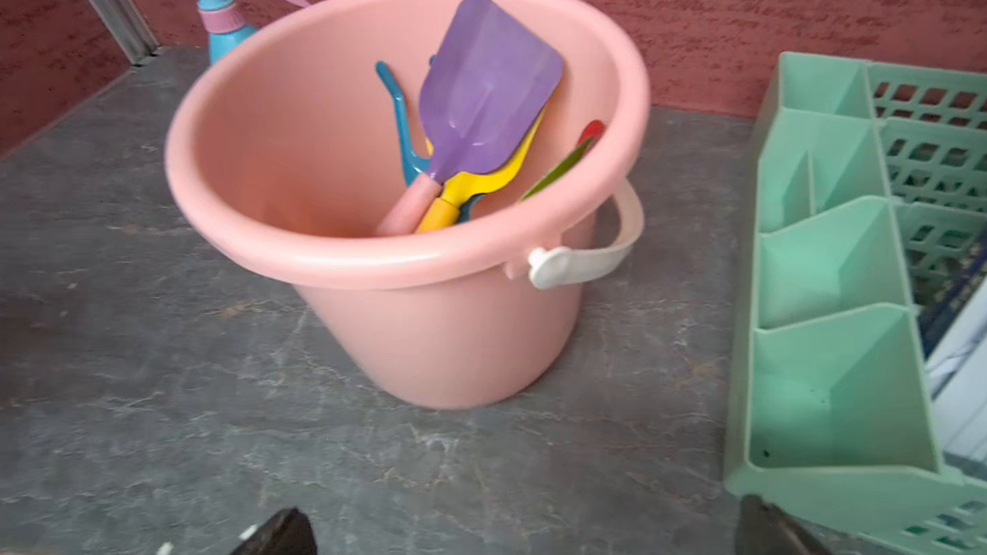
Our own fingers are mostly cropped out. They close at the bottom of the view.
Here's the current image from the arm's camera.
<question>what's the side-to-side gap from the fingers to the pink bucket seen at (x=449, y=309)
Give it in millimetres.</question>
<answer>Left: 31 mm</answer>
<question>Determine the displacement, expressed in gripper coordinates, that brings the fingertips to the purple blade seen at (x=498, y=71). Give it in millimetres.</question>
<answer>Left: 15 mm, up: 67 mm and forward: 233 mm</answer>
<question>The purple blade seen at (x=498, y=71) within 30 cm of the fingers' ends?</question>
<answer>Yes</answer>
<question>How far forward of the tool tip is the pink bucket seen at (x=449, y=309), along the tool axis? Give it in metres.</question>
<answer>0.102 m</answer>
